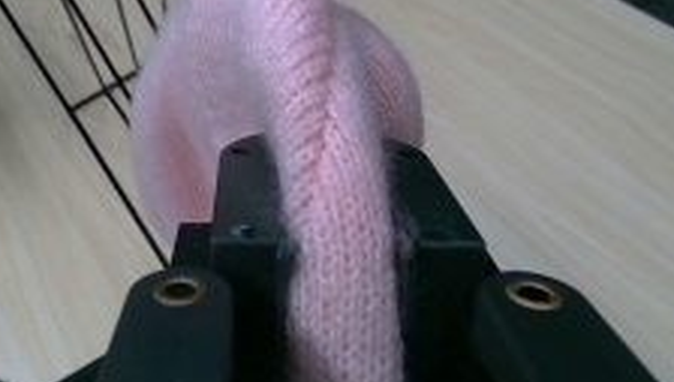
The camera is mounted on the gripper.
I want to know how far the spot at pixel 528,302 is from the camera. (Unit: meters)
Close to 0.073 m.

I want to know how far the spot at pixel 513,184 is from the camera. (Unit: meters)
Close to 0.423 m.

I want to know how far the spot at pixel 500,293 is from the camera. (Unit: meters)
Close to 0.074 m.

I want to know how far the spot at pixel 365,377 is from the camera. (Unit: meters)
Close to 0.078 m.

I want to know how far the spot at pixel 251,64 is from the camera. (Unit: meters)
Close to 0.098 m.

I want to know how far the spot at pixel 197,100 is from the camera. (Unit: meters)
Close to 0.116 m.

